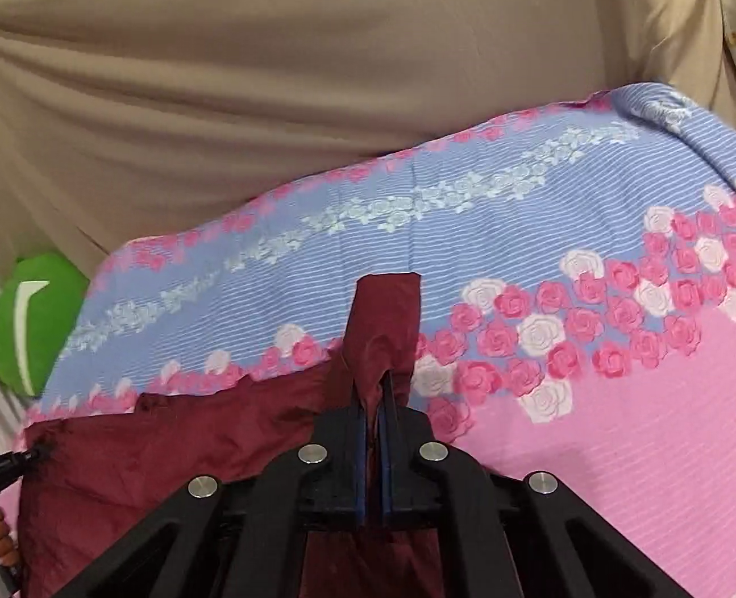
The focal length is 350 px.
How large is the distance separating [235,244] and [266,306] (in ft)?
0.465

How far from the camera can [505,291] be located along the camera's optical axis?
0.895ft

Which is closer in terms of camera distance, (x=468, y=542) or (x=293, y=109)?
(x=468, y=542)

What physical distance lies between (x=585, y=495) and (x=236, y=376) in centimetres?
33.2

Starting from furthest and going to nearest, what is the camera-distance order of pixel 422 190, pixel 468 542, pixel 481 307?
pixel 422 190 → pixel 481 307 → pixel 468 542

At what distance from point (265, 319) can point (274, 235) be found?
12.3 cm

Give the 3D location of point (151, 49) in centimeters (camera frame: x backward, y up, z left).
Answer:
(-29.3, 31.5, 27.4)

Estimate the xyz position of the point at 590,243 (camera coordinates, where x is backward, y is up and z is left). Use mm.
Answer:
(-261, 49, -195)

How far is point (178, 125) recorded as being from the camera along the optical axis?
0.390m

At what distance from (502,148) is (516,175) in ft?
0.175

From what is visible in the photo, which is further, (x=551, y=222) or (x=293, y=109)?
(x=293, y=109)

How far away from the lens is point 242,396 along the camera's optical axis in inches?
10.52

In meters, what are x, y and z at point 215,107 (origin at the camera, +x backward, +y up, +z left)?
(-0.381, 0.252, 0.202)

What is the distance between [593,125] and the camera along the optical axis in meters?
0.323

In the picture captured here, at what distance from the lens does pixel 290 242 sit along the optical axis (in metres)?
0.413

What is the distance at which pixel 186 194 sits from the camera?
1.617ft

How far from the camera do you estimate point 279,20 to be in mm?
300

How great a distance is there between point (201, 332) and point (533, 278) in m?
0.374

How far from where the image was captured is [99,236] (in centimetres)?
53.1

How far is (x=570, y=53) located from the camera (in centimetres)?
33.2

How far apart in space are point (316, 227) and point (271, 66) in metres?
0.215

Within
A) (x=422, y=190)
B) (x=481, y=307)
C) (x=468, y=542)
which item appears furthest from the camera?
(x=422, y=190)

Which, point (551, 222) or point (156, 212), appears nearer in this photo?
point (551, 222)
